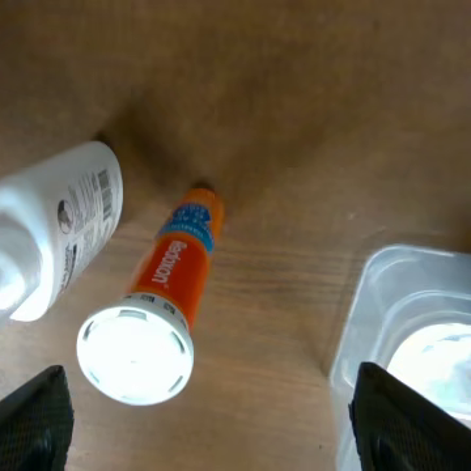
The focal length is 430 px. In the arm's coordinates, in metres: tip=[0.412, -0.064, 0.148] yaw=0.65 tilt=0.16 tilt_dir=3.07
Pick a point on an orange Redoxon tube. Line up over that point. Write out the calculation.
Orange Redoxon tube: pixel (134, 338)
Spot straight below the gripper: (247, 200)
Error right in the picture ≈ -0.025 m
Error up in the picture ≈ -0.003 m
Picture right, in the arm's axes = (cos(yaw), sin(yaw)) = (cos(0.65), sin(0.65)) = (0.796, 0.605)
Picture up, in the arm's axes = (-sin(yaw), cos(yaw)) = (-0.605, 0.796)
Move = error right * picture right + error up * picture up = -0.025 * (0.796, 0.605) + (-0.003) * (-0.605, 0.796) = (-0.018, -0.018) m
Target = tip + move = (0.412, -0.064) + (-0.018, -0.018) = (0.394, -0.082) m
Length of the move = sqrt((-0.018)^2 + (-0.018)^2) = 0.025 m
Already lined up (within 0.02 m)? 0.025 >= 0.02, so no
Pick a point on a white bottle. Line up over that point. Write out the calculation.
White bottle: pixel (50, 208)
Spot straight below the gripper: (247, 200)
Error right in the picture ≈ -0.072 m
Error up in the picture ≈ 0.018 m
Picture right, in the arm's axes = (cos(yaw), sin(yaw)) = (cos(0.65), sin(0.65)) = (0.796, 0.605)
Picture up, in the arm's axes = (-sin(yaw), cos(yaw)) = (-0.605, 0.796)
Move = error right * picture right + error up * picture up = -0.072 * (0.796, 0.605) + 0.018 * (-0.605, 0.796) = (-0.068, -0.029) m
Target = tip + move = (0.412, -0.064) + (-0.068, -0.029) = (0.344, -0.093) m
Length of the move = sqrt((-0.068)^2 + (-0.029)^2) = 0.074 m
Already lined up (within 0.02 m)? 0.074 >= 0.02, so no
